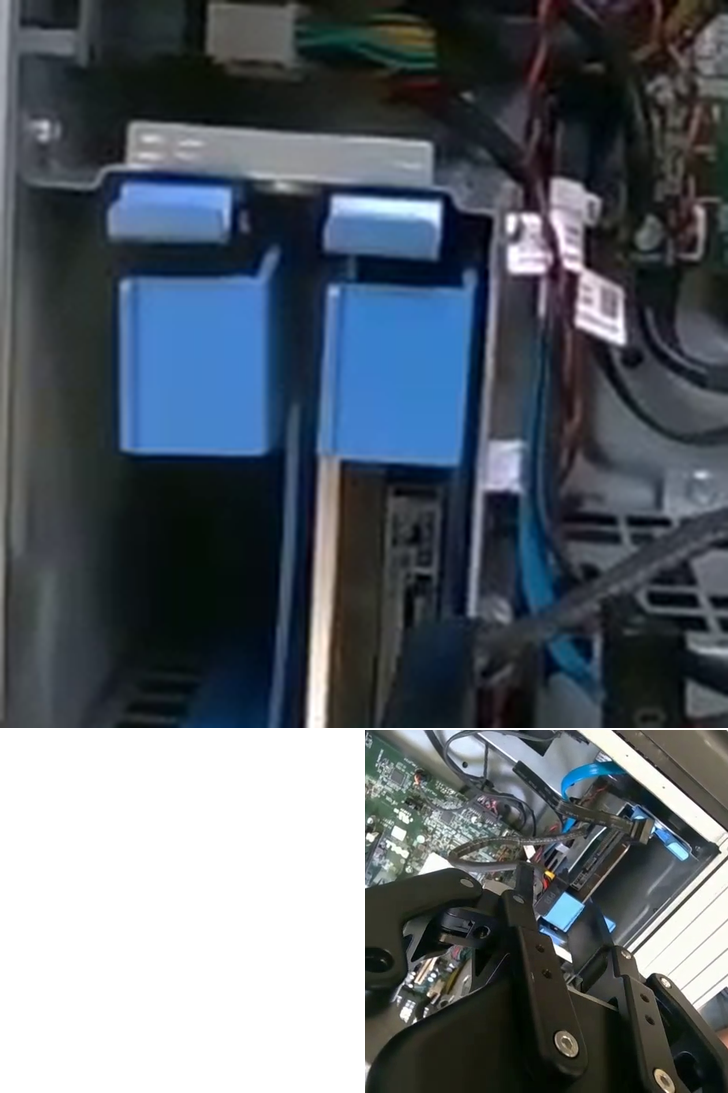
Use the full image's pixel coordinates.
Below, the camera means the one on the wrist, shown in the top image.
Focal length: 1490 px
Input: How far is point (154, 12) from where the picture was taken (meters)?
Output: 0.226
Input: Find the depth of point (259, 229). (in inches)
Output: 8.7
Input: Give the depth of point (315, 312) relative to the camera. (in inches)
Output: 9.0
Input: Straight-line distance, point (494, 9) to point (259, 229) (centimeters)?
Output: 12.5
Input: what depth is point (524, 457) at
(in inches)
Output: 10.9
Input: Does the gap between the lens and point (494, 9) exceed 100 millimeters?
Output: yes
